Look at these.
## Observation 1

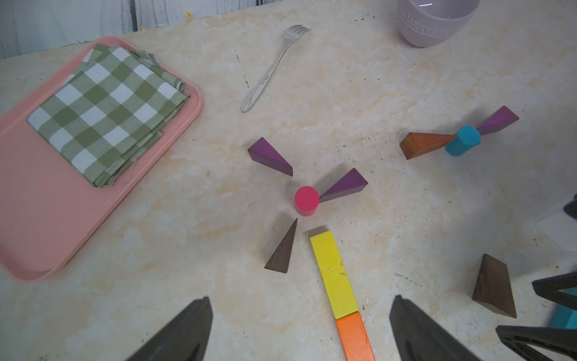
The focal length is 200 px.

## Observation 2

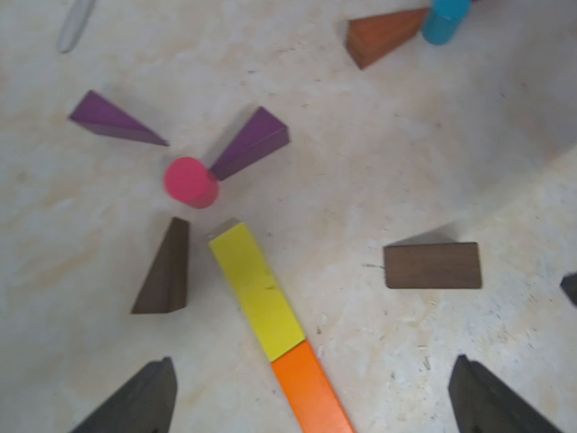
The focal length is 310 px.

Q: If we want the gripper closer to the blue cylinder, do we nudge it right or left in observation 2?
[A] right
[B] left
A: A
